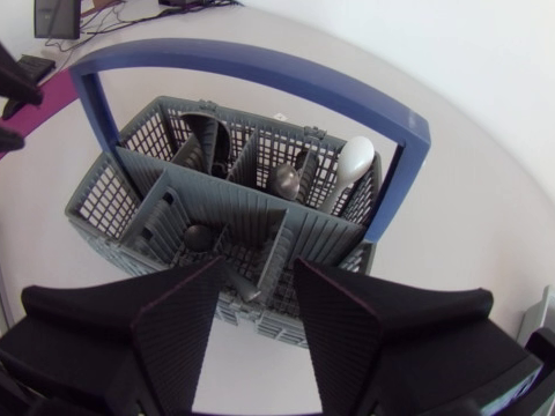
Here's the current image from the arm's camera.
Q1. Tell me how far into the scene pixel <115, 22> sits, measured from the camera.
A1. About 67.1 cm

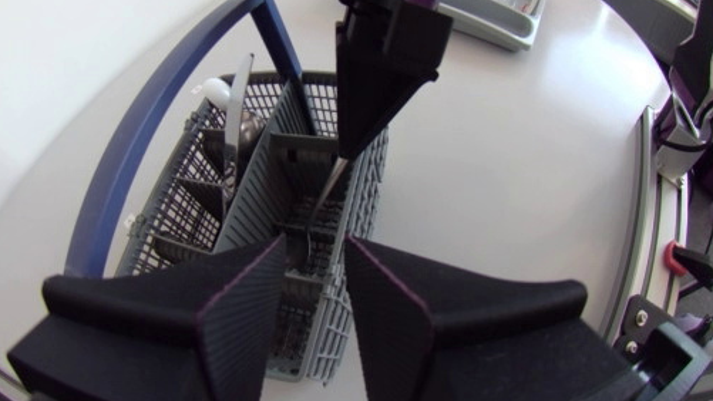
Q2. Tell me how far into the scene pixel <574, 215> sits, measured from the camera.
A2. About 29.0 cm

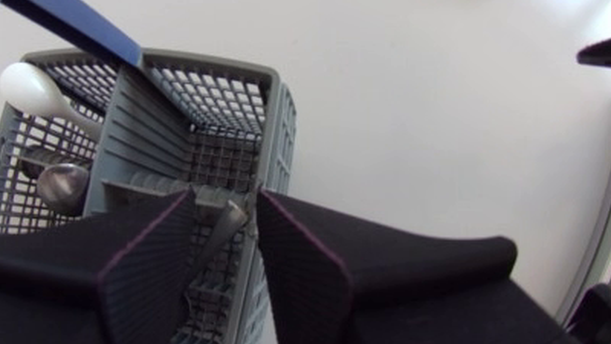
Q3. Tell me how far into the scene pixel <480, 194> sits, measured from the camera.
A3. About 25.1 cm

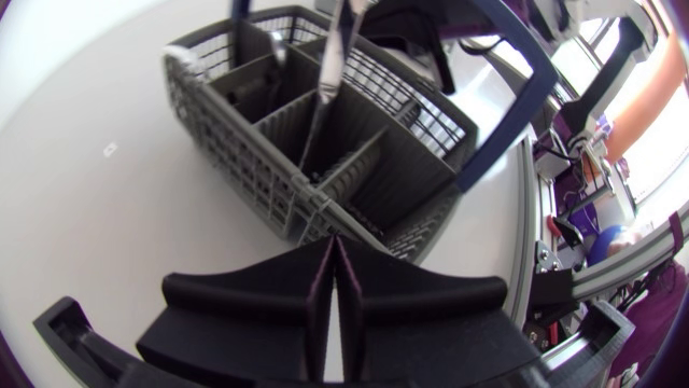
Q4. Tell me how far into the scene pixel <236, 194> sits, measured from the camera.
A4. About 21.6 cm

